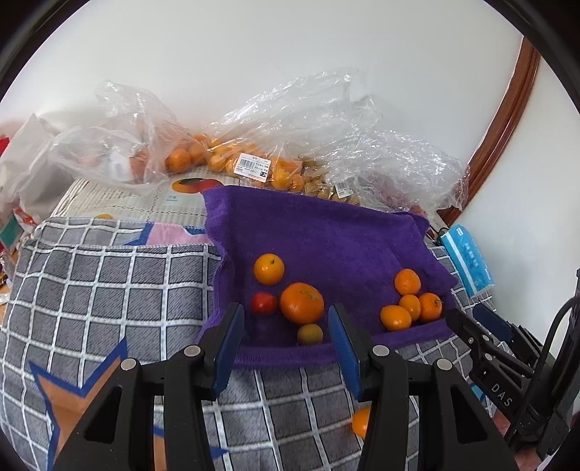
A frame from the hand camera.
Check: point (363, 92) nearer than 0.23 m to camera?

No.

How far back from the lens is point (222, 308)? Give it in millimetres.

160 mm from the camera.

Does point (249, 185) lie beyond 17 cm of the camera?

Yes.

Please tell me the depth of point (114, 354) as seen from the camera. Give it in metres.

Its depth is about 0.134 m.

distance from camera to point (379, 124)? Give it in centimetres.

Roughly 35.9 cm from the viewpoint.

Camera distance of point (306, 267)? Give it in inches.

Roughly 10.4 in from the viewpoint.

